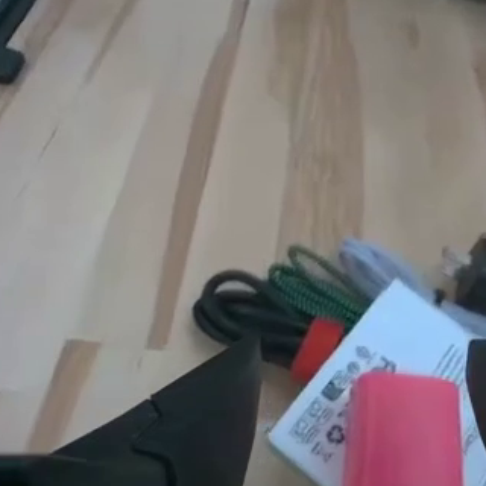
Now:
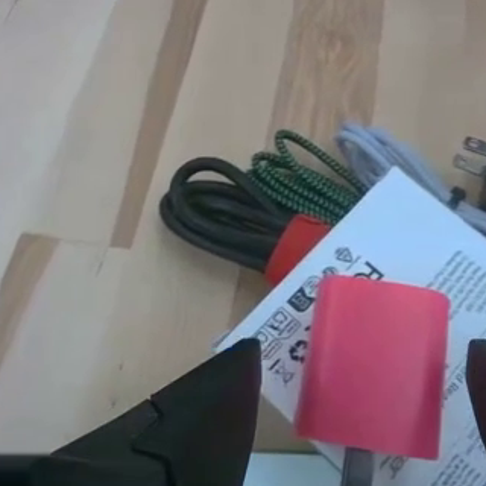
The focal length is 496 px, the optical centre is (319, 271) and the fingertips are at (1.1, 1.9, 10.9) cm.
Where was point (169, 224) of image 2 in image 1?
[203, 328]
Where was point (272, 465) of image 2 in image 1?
out of view
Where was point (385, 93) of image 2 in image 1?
[371, 209]
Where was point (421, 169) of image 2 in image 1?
[410, 276]
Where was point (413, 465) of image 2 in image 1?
out of view
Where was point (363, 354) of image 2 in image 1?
[400, 432]
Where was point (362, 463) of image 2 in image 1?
out of view
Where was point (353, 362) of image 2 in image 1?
[387, 439]
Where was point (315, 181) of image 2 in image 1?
[324, 288]
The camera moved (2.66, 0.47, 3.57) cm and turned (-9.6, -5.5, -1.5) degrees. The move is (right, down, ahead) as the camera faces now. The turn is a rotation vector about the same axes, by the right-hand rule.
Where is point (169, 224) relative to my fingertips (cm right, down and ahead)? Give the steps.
Match in image 1: (203, 328)
Lens distortion: small
With the camera's turn undone = (203, 328) rotated by (9.6, 5.5, 1.5) degrees = (252, 242)
Shift in x = 252 − 169 = 83 px
Pixels from centre = 252 − 319 = -67 px
Depth = (focal length × move right − pixels from centre × move ahead) / shift = (496 × 2.66 − (-67) × 3.57) / 83 = (1319.36 − (-239.19)) / 83 = 1558.55 / 83 = 18.8 cm
Right of the camera = (x − centre x) × depth / focal length = (169 − 319) × 18.8 / 496 = -5.7 cm
Down from the camera = (y − centre y) × depth / focal length = (224 − 271) × 18.8 / 496 = -1.8 cm
From the fingertips = (right, down, depth) − fingertips = (-5.7, -1.8, 18.8) − (1.1, 1.9, 10.9) = (-6.8, -3.7, 7.9) cm
Between the fingers? no
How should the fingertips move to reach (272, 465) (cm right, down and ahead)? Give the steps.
Match in image 1: out of view, so can't triangulate
Estimated depth ≈ 15.4 cm
Right of the camera = (x − centre x) × depth / focal length = (272 − 319) × 15.4 / 496 = -1.5 cm
Down from the camera = (y − centre y) × depth / focal length = (465 − 271) × 15.4 / 496 = 6.0 cm
From the fingertips = (right, down, depth) − fingertips = (-1.5, 6.0, 15.4) − (1.1, 1.9, 10.9) = (-2.6, 4.1, 4.5) cm
Between the fingers? no
